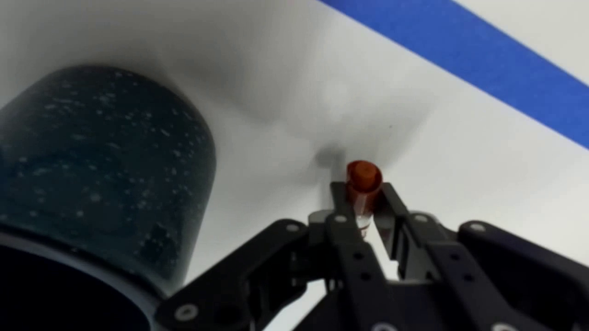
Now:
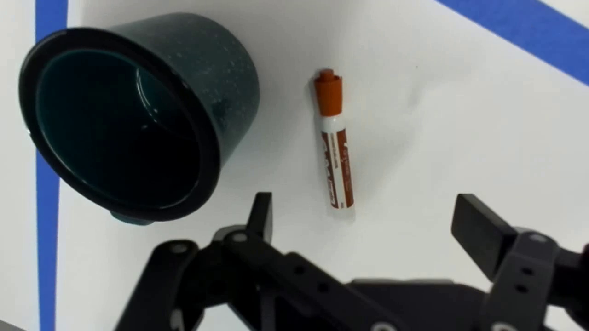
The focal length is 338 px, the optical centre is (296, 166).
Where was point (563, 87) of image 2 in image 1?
[553, 148]
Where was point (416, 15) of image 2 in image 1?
[391, 71]
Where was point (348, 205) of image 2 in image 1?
hidden
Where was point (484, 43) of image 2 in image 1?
[472, 104]
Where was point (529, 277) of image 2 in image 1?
on the gripper
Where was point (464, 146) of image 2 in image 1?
[439, 201]
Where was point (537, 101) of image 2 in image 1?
[523, 161]
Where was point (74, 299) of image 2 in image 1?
out of view
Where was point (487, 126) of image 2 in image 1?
[465, 183]
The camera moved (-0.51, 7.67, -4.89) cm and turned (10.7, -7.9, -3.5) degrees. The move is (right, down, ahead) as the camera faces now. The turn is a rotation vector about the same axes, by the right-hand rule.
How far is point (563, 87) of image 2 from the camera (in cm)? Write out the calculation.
Same point in image 1: (553, 148)
Lens distortion: small
Without the rotation = (553, 148) rotated by (-10.7, 7.9, 3.5) degrees = (639, 233)
Parallax in y = 233 - 87 = 146 px
Pixels from centre = 233 - 166 = 67 px
Depth = (focal length * move down - pixels from centre * move ahead) / parallax = (338 * 7.67 - 67 * (-4.89)) / 146 = (2592.46 - (-327.63)) / 146 = 2920.09 / 146 = 20.0 cm
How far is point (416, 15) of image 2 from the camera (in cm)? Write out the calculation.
Same point in image 1: (391, 71)
Lens distortion: small
Without the rotation = (391, 71) rotated by (-10.7, 7.9, 3.5) degrees = (443, 141)
Parallax in y = 141 - 15 = 126 px
Pixels from centre = 141 - 166 = -25 px
Depth = (focal length * move down - pixels from centre * move ahead) / parallax = (338 * 7.67 - (-25) * (-4.89)) / 126 = (2592.46 - 122.25) / 126 = 2470.21 / 126 = 19.6 cm
